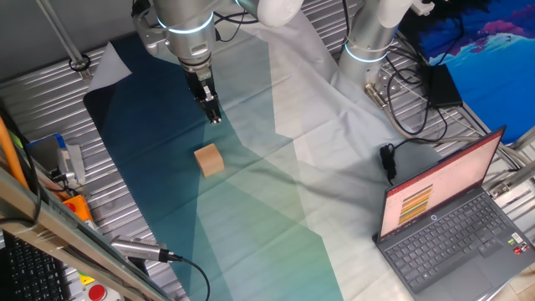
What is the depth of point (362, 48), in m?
1.045
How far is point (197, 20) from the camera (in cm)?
66.8
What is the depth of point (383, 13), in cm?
91.8
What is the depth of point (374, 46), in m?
1.028
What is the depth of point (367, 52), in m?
1.049
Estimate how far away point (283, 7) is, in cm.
62.9
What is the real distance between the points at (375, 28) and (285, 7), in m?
0.429
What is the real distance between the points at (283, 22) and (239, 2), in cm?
8.2
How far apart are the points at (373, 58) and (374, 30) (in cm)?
10.9
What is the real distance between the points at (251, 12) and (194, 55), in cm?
15.2
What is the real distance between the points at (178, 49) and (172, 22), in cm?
6.8
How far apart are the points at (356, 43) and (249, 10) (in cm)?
48.3
